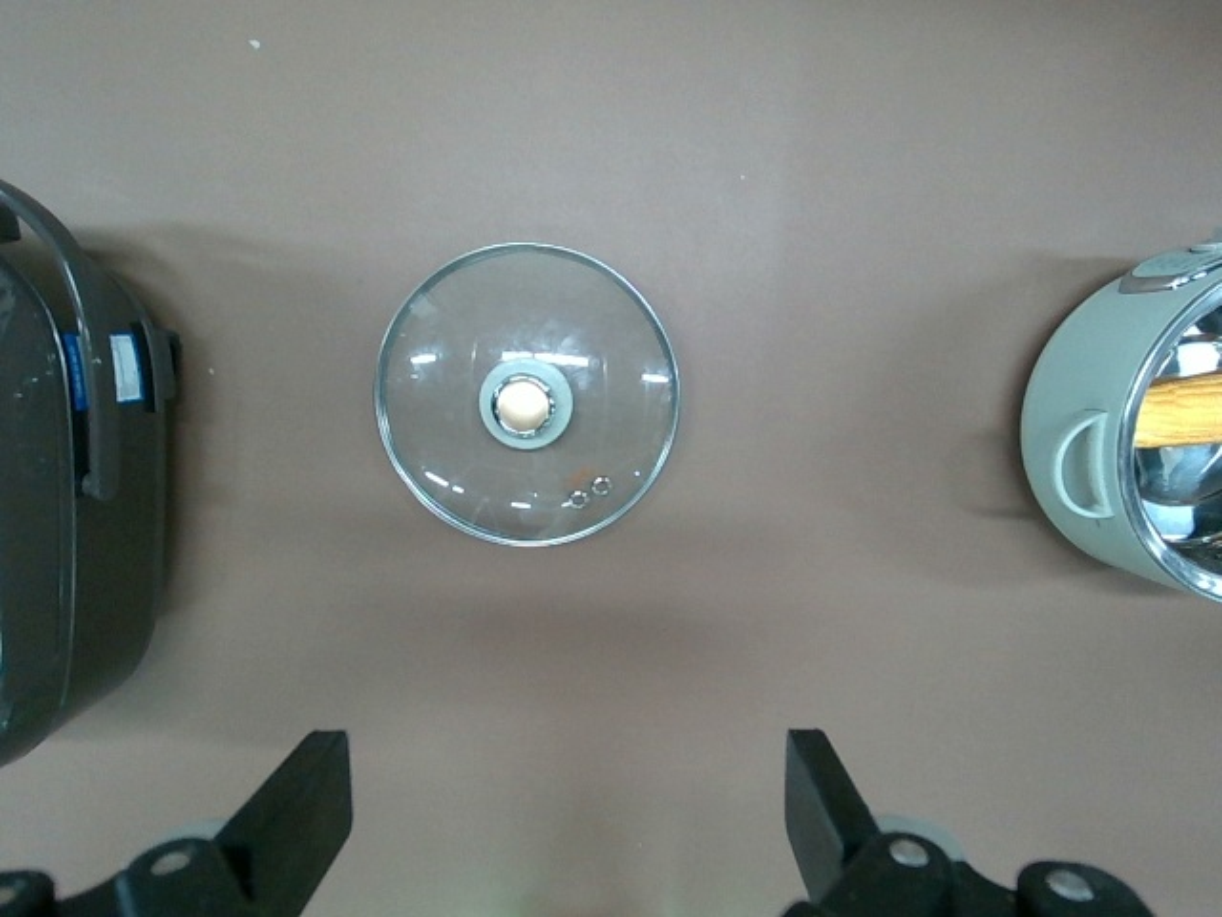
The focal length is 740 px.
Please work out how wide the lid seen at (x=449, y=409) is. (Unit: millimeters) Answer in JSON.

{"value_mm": 241}

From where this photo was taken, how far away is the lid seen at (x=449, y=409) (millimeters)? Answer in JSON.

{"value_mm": 590}

